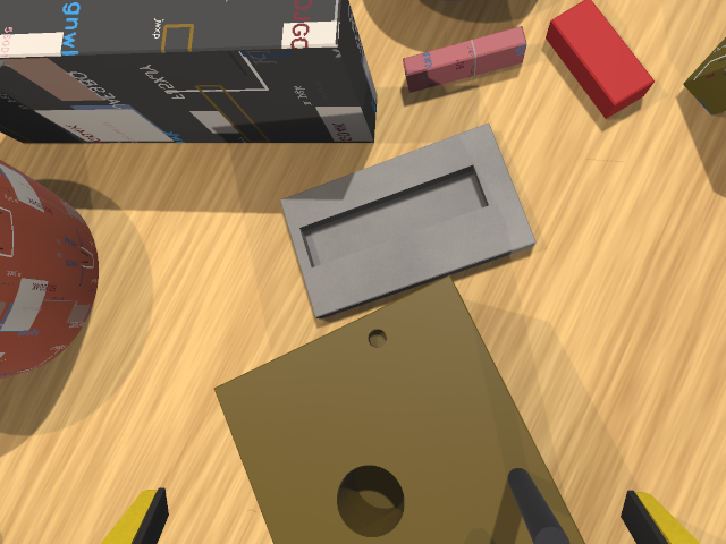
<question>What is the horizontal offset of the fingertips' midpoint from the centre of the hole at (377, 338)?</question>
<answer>Around 0.037 m.</answer>
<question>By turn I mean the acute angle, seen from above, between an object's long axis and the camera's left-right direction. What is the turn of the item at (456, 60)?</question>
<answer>Around 11 degrees.</answer>
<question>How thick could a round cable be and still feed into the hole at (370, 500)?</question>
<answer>Around 0.024 m.</answer>
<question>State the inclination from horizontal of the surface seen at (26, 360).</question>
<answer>Around 81 degrees.</answer>
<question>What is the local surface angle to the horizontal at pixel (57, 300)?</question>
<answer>Around 83 degrees.</answer>
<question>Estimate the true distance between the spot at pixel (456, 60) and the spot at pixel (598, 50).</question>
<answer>Around 0.066 m.</answer>
